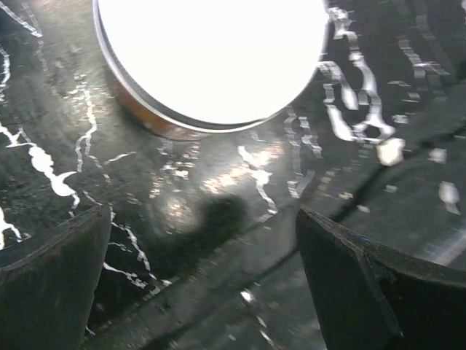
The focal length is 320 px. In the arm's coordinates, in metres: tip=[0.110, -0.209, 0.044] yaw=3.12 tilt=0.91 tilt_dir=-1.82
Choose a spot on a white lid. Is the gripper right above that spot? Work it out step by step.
White lid: pixel (220, 56)
Where the gripper would land: (188, 209)
Error right in the image ≈ -0.006 m (measured parallel to the ground, though from here the point appears right of the landing spot)
Error up in the image ≈ 0.058 m
Image right, in the arm's axes = (cos(yaw), sin(yaw)) = (cos(3.12), sin(3.12)) = (-1.000, 0.022)
Image up, in the arm's axes = (-sin(yaw), cos(yaw)) = (-0.022, -1.000)
Move = error right × image right + error up × image up = -0.006 × (-1.000, 0.022) + 0.058 × (-0.022, -1.000) = (0.005, -0.058) m
New position = tip + move = (0.110, -0.209) + (0.005, -0.058) = (0.115, -0.267) m
Length of the move = √(0.005² + (-0.058)²) = 0.058 m
Lined up (within 0.02 m)? 0.058 ≥ 0.02, so no
